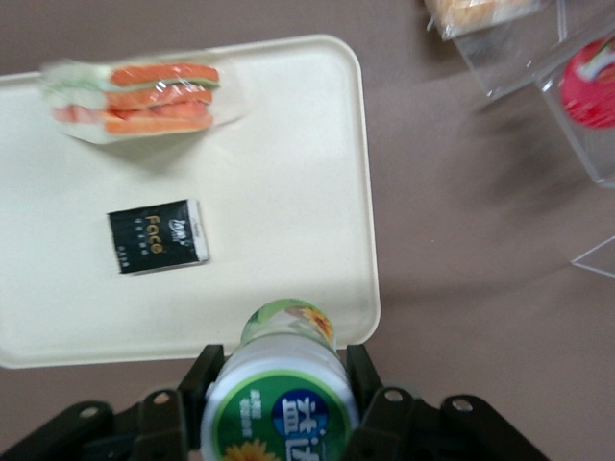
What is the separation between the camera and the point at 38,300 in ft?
1.155

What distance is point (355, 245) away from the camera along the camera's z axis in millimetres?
328

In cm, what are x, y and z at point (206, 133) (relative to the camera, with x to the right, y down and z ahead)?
(-9.3, -8.6, 32.7)

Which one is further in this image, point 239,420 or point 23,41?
point 23,41

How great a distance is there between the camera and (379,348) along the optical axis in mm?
337

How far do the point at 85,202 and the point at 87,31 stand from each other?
0.153 m

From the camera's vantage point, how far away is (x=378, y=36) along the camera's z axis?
310 mm

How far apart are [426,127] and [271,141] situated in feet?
0.439

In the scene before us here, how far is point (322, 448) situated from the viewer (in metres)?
0.120

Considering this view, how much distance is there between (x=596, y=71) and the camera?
0.653ft

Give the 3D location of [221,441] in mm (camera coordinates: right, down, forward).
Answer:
(-29, 68, 119)

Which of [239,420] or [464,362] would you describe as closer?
[239,420]

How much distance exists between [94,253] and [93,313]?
0.059 meters

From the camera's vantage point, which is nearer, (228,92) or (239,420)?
(239,420)

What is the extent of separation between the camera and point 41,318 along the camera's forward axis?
35.4 cm

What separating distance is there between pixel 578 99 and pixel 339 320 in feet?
0.776

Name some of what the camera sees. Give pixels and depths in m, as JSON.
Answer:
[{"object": "green gum", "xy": [282, 390], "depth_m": 0.117}, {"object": "black packet", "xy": [159, 236], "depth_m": 0.310}, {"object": "wrapped sandwich", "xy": [144, 97], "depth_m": 0.251}]

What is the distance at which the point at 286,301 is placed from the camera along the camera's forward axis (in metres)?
0.192
